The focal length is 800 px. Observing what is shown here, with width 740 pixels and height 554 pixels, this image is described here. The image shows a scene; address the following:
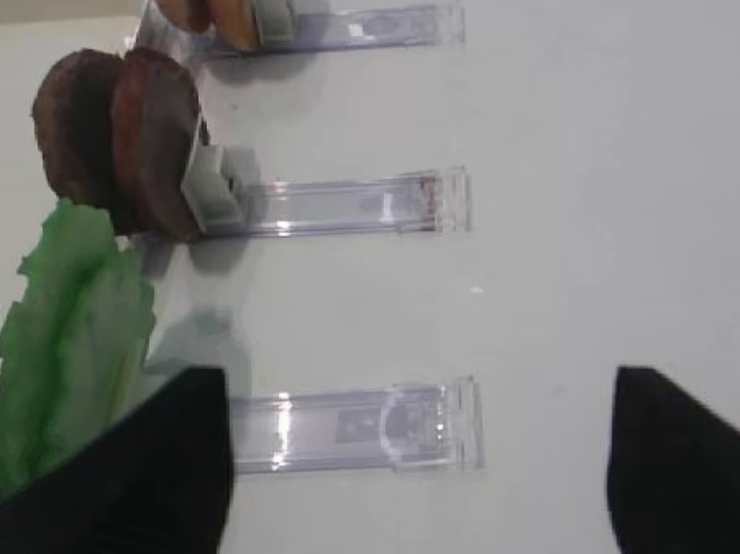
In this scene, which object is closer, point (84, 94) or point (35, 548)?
point (35, 548)

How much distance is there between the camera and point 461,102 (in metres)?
0.46

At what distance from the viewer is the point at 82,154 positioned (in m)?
0.37

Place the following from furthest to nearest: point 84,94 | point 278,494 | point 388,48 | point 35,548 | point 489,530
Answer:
point 388,48 > point 84,94 > point 278,494 > point 489,530 > point 35,548

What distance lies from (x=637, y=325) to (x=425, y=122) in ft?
0.56

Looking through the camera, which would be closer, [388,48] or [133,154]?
[133,154]

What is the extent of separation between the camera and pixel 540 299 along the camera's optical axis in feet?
1.24

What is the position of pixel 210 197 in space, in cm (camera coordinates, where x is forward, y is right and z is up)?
(40.8, -8.0, 4.0)

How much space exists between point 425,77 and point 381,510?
0.859 ft

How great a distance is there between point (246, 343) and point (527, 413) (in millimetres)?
136

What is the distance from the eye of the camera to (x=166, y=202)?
37.6 centimetres

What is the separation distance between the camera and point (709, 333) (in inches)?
13.97

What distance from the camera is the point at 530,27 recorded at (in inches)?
19.33

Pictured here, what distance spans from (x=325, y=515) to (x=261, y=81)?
0.28 m

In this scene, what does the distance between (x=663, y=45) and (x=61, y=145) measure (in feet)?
1.10

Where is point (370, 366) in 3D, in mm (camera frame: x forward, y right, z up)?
(369, 0, -41)

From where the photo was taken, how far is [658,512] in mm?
100

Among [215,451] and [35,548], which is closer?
[35,548]

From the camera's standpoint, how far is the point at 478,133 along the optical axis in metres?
0.45

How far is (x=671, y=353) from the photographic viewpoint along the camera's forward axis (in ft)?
1.15

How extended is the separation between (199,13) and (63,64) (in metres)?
0.11

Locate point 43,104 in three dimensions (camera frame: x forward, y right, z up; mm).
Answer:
(363, -143, 76)

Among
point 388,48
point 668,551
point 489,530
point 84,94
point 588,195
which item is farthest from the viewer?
point 388,48
